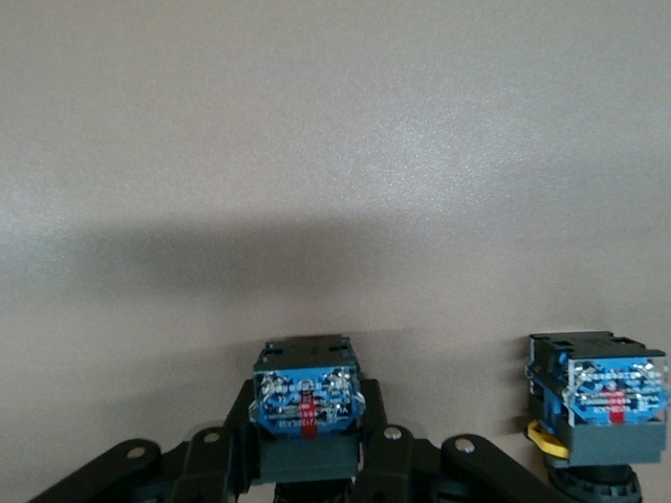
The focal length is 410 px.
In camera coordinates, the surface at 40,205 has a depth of 15.1 cm.
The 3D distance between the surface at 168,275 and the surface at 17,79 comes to 8.8 cm.
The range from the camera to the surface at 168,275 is 15.4 cm.
